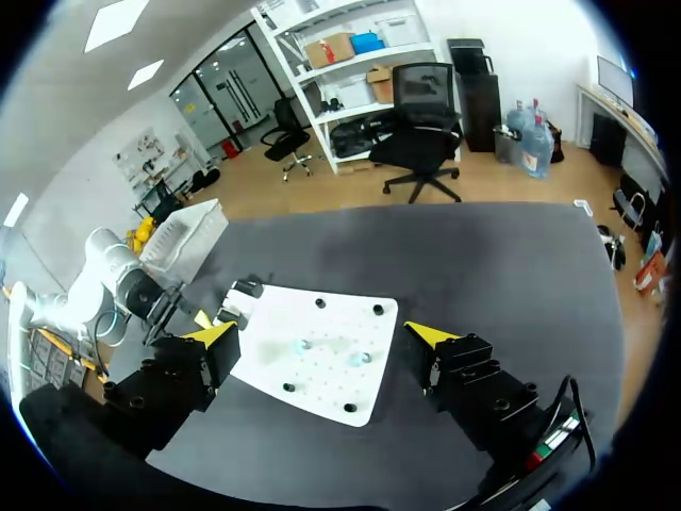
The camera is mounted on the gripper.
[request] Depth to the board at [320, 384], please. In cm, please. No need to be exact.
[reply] About 23 centimetres.
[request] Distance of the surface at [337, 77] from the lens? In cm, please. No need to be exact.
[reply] I'd estimate 166 centimetres.
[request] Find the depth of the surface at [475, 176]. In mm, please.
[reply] It's 1366 millimetres away.
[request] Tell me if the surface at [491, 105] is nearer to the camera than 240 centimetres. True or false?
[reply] true
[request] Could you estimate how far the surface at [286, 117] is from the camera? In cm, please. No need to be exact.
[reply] Close to 201 centimetres.
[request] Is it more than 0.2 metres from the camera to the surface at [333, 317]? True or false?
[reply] true
